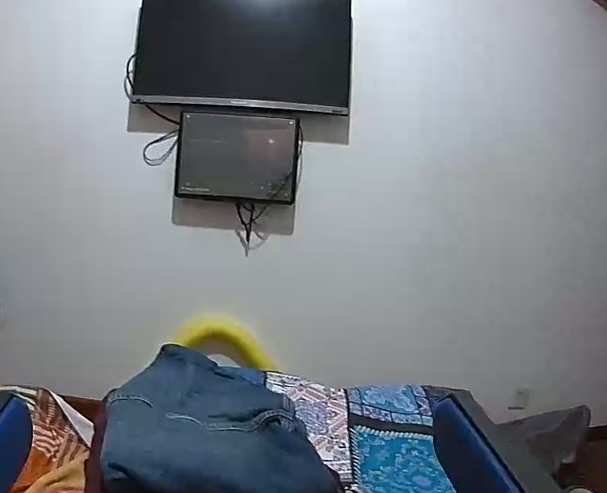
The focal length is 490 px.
- Report the depth value at the dark TV near (244,48). Measure in centimeters.
- approx. 150 centimeters
- depth from camera for the plain white wall near (467,145)
Measure in centimeters.
- approx. 169 centimeters
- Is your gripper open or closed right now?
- My gripper is open, with the blue jaws wide apart at the two sides of the view.
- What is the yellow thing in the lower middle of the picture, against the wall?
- It is a curved, arch-shaped yellow object, but I can't tell exactly what it is.
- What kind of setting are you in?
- An indoor room with a pale wall
- the smaller screen near (237,156) or the point at (531,278) nearer to camera
- the smaller screen near (237,156)
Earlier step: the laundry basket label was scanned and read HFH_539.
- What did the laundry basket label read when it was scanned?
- The laundry basket label read HFH_539.
